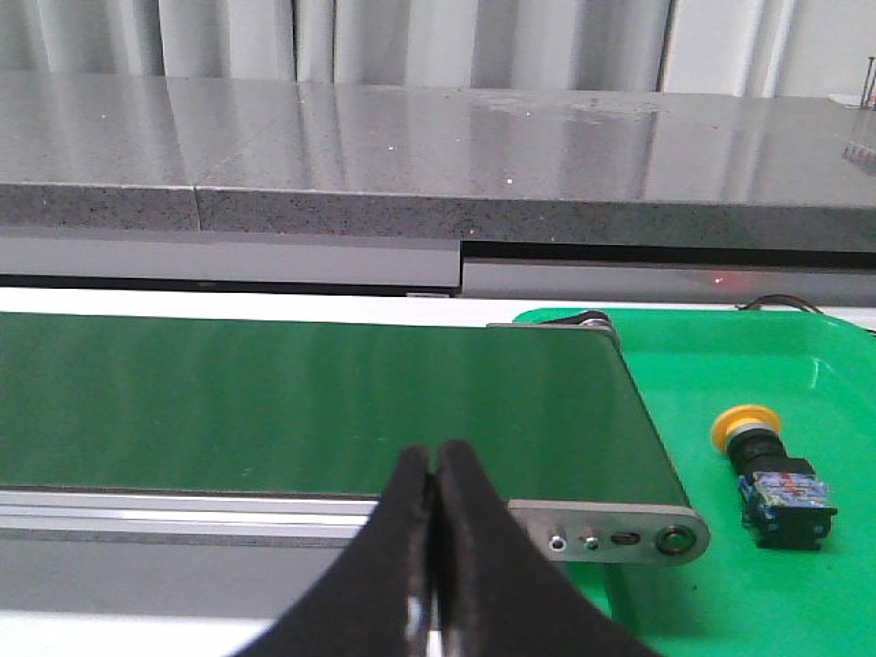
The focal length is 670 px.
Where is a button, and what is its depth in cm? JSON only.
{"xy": [769, 470], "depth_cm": 34.7}
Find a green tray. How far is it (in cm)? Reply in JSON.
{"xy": [767, 371], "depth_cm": 49.8}
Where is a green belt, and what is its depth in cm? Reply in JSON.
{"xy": [316, 403], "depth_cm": 32.8}
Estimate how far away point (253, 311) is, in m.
0.572
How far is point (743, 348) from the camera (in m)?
0.515
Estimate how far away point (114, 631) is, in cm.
28.7
